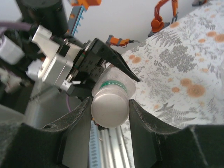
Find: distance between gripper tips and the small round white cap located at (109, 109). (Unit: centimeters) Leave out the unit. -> 1.6
